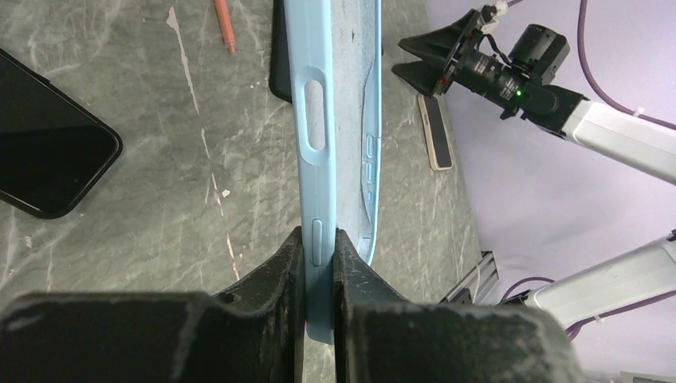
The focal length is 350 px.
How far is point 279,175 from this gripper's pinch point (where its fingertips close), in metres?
0.236

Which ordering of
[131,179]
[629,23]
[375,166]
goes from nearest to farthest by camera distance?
[375,166] < [131,179] < [629,23]

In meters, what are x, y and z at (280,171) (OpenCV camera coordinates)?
(-0.062, -0.024, 0.377)

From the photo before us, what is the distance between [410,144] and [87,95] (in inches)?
18.60

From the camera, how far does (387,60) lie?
0.595 m

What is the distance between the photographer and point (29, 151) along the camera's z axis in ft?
0.703

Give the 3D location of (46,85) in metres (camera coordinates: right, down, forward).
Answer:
(-0.193, -0.072, 0.226)

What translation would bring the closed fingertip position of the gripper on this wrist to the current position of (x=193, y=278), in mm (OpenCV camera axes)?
(-115, 54, 139)

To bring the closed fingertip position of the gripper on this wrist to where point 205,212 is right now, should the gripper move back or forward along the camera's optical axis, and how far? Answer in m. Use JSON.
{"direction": "forward", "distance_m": 0.156}

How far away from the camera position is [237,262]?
32.2cm

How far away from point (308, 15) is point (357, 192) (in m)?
0.087

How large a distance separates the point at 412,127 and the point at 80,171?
1.675ft

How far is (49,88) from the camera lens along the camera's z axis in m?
0.226

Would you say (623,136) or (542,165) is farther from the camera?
(542,165)

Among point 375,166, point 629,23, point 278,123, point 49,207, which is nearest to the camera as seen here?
point 375,166

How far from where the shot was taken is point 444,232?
0.652 meters

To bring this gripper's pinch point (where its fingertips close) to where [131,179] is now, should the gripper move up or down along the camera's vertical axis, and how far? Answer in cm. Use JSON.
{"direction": "up", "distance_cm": 2.8}

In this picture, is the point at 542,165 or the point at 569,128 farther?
the point at 542,165

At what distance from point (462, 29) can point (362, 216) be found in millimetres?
459

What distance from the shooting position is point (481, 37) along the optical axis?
20.62 inches

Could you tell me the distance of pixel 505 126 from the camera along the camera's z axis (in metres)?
0.752

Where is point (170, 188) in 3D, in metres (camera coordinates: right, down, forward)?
(-0.139, -0.004, 0.286)

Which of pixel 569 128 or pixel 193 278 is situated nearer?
pixel 193 278

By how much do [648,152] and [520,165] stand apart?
33.0cm

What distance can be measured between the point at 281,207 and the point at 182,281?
12.5 centimetres

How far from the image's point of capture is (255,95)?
36.9 centimetres

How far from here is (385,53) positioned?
59.2 cm
